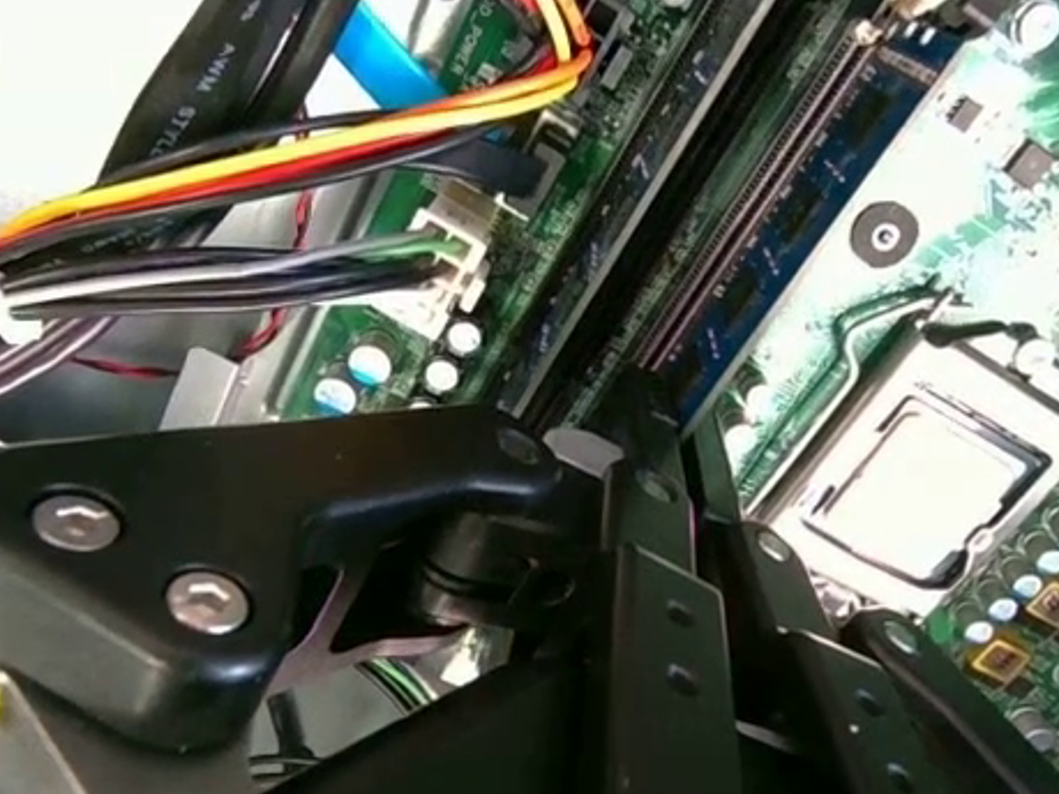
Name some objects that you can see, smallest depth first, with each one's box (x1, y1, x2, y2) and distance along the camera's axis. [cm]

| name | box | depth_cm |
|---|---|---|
| blue cable | [335, 5, 445, 111] | 11.3 |
| white power connector | [371, 182, 496, 342] | 14.2 |
| blue RAM stick | [662, 25, 964, 422] | 14.3 |
| black cable | [921, 321, 1038, 346] | 16.8 |
| black cable | [265, 692, 316, 759] | 23.3 |

